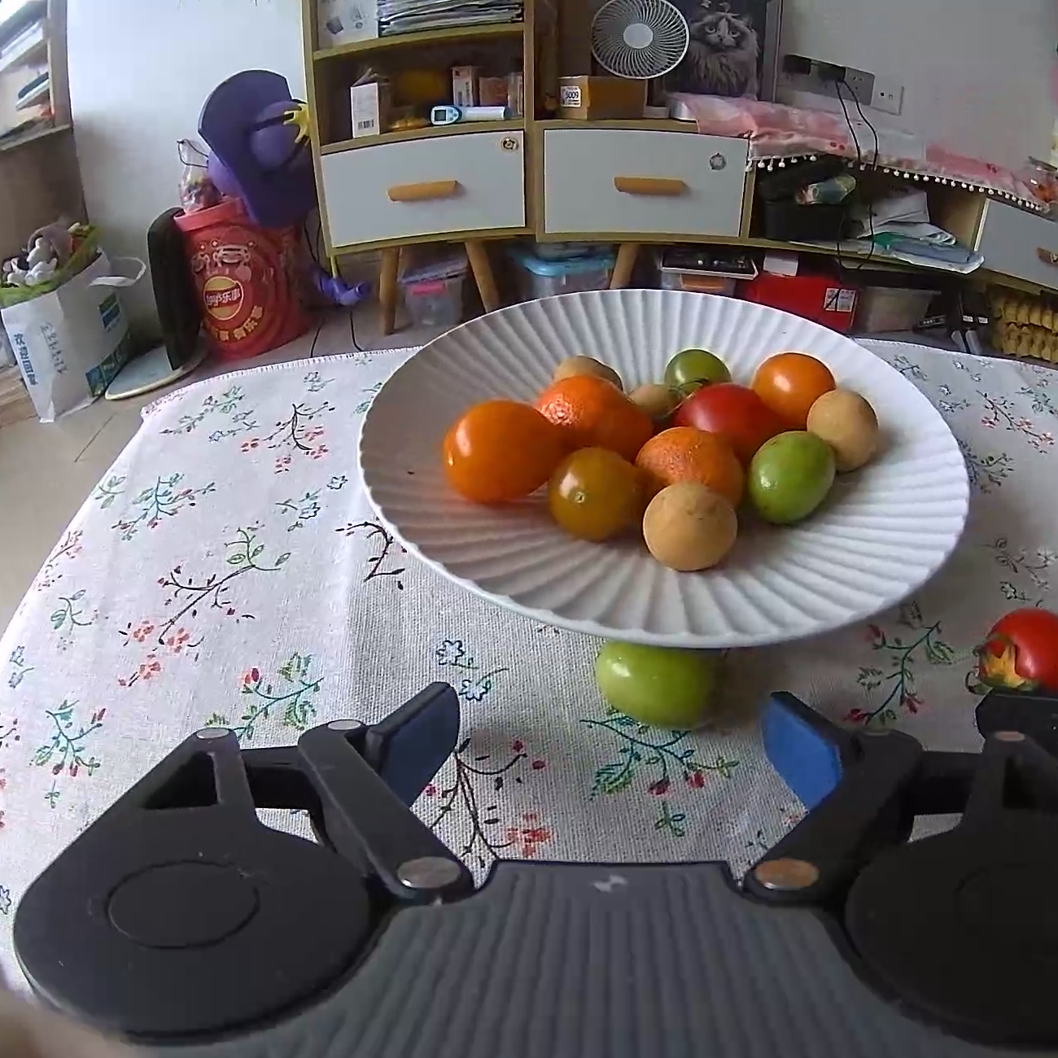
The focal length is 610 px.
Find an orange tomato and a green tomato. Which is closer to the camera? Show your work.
Orange tomato: pixel (788, 380), depth ≈ 21.1 cm
Green tomato: pixel (792, 472), depth ≈ 18.1 cm
Comparison: 18.1 < 21.1
Answer: green tomato
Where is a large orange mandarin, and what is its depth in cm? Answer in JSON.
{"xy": [593, 413], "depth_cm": 19.2}
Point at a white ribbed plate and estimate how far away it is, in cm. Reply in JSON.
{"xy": [887, 526], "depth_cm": 17.2}
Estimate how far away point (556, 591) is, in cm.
14.6
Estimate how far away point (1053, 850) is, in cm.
5.3
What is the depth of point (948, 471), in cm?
18.0
